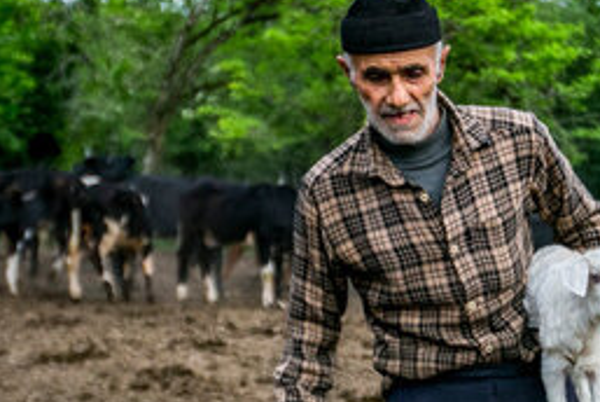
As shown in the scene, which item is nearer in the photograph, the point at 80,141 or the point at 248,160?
the point at 80,141

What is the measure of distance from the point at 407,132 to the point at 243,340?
9752mm

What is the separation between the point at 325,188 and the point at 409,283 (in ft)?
1.23

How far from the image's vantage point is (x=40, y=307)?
14950 millimetres

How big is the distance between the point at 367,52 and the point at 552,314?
898mm

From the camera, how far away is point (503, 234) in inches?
106

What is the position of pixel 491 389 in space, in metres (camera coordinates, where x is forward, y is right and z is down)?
(2.62, 0.54, 0.53)

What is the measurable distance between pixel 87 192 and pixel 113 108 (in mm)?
10819

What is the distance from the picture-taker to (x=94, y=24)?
2602cm

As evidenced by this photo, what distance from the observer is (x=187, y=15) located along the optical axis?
25.7 m

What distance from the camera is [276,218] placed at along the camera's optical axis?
16.2m

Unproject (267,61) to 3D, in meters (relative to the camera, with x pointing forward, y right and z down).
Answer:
(20.78, -0.64, -2.98)

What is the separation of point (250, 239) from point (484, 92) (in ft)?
16.8

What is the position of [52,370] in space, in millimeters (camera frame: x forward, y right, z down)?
(10270, -2473, 1737)

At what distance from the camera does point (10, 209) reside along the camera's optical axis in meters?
16.2

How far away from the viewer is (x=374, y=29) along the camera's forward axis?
260 cm

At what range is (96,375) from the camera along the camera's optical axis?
10.0 metres

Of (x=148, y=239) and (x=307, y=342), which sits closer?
(x=307, y=342)

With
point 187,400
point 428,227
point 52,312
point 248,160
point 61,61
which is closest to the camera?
point 428,227

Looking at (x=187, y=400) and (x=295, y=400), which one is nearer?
(x=295, y=400)

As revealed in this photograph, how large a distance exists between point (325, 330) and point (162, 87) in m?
21.9

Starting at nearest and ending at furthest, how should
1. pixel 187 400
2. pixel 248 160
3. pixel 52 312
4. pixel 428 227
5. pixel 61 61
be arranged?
pixel 428 227
pixel 187 400
pixel 52 312
pixel 61 61
pixel 248 160

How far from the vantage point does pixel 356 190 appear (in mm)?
2750
